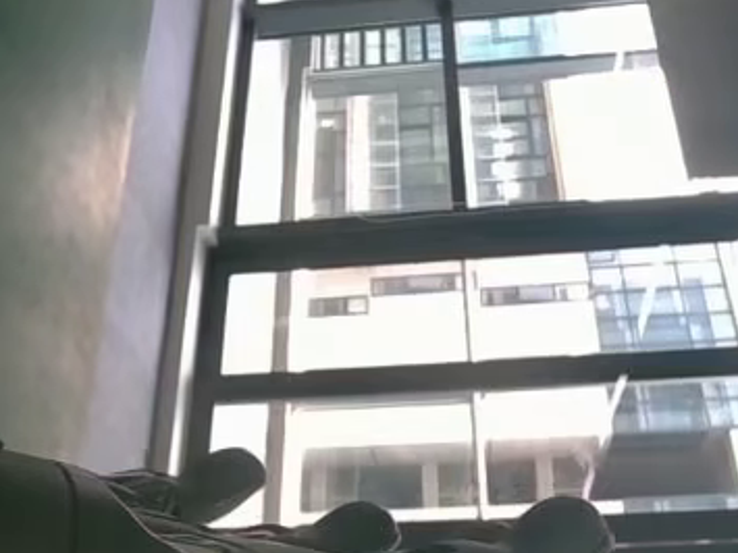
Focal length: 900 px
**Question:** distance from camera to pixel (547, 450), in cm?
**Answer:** 299 cm

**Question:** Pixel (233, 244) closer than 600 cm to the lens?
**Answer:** Yes

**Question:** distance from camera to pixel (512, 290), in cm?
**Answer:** 326 cm

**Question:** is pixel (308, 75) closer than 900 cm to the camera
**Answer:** Yes

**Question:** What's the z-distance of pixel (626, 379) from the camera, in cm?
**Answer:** 305 cm

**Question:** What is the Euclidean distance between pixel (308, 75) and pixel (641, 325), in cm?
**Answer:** 179 cm

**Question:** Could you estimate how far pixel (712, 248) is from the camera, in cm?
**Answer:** 320 cm

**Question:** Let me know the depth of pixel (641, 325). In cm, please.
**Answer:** 312 cm

